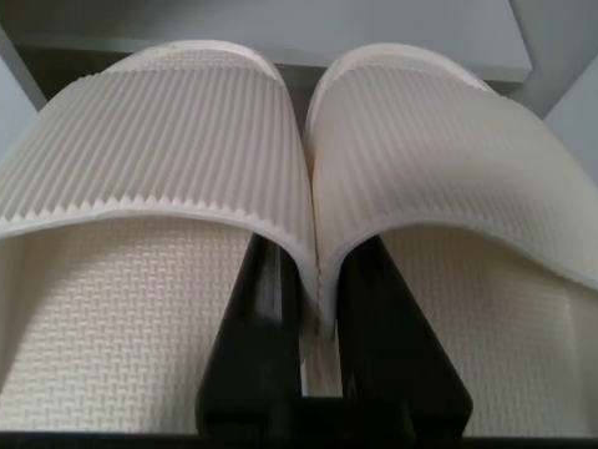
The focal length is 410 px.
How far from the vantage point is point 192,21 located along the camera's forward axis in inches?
9.87

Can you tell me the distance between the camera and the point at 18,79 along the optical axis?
0.20 m

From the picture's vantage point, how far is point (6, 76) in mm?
191

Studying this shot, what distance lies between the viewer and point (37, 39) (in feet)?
0.80

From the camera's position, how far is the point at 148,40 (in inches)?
9.75

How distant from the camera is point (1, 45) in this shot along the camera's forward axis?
0.605 ft
